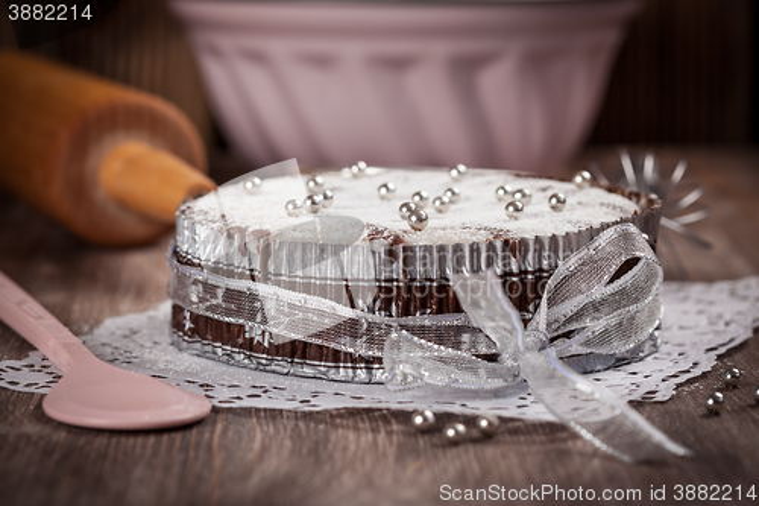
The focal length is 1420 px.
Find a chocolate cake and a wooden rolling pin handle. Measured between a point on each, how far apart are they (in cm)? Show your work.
Chocolate cake: at (380, 251), depth ≈ 45.7 cm
Wooden rolling pin handle: at (151, 180), depth ≈ 65.8 cm
Gap in the image plane ≈ 11.2 cm
Depth gap = 65.8 - 45.7 = 20.1 cm
Straight-line distance = √(gap in the image plane² + depth gap²) = √(11.2² + 20.1²) = 23.0 cm
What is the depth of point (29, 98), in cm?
72.7
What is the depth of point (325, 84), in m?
0.735
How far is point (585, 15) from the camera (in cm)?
72.1
